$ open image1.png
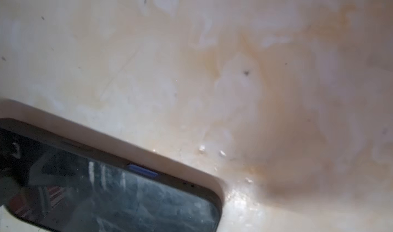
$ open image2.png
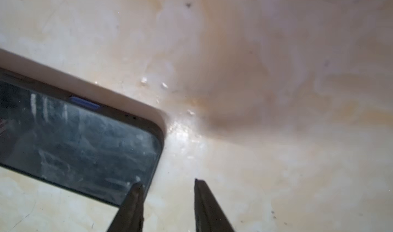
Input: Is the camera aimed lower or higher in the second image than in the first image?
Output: lower
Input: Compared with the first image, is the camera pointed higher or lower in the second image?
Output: lower
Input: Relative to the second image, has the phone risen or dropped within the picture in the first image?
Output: dropped
